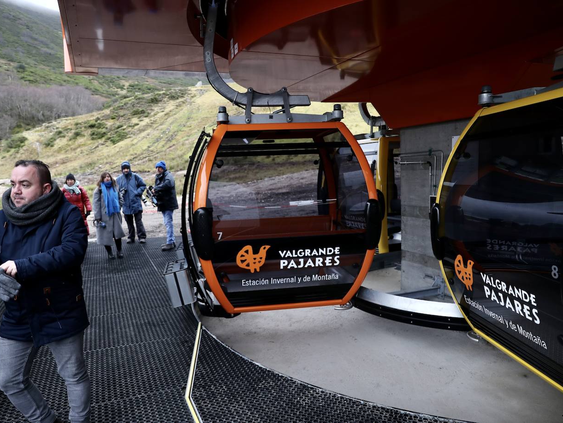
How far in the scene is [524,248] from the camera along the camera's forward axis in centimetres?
230

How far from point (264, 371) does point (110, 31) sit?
12.6 ft

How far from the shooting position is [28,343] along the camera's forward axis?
1.98 metres

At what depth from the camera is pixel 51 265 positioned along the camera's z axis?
1.83 m

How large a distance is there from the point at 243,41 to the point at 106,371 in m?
2.90

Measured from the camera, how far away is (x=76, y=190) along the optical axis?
624cm

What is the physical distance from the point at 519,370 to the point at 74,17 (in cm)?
498

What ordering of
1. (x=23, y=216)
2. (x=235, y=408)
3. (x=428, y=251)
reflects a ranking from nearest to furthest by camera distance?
(x=23, y=216), (x=235, y=408), (x=428, y=251)

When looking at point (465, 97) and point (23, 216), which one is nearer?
point (23, 216)

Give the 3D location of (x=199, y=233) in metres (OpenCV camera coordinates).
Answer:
(-0.62, 0.17, 2.92)

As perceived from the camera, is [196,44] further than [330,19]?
Yes

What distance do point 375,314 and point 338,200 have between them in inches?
43.9

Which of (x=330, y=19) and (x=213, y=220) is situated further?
(x=213, y=220)

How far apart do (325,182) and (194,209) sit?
1.35 metres

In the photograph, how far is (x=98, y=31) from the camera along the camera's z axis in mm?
4184

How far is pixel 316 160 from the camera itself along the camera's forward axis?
144 inches

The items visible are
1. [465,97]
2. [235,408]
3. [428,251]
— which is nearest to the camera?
[235,408]

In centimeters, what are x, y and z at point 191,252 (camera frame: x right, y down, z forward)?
(-85, 38, 364)

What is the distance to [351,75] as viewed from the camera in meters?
4.18

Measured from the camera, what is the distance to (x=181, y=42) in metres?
4.79

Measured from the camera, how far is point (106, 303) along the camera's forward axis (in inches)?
176

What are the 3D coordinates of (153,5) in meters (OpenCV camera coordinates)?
(-1.20, -1.94, 3.63)

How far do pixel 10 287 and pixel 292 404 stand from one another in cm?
176
